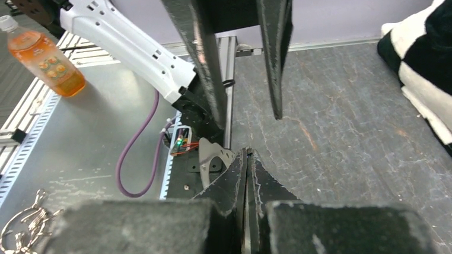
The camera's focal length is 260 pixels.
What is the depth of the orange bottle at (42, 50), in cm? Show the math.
Physical span ≈ 8.0 cm
Edge pixels: (27, 68), (51, 41)
Span in the image = √((51 - 27)² + (68 - 41)²) = 36 px
Depth = focal length × physical span / span in the image = 260 × 8.0 / 36 = 57.8 cm
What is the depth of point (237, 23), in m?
0.18
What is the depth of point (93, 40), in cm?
36.9
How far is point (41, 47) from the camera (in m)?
0.56
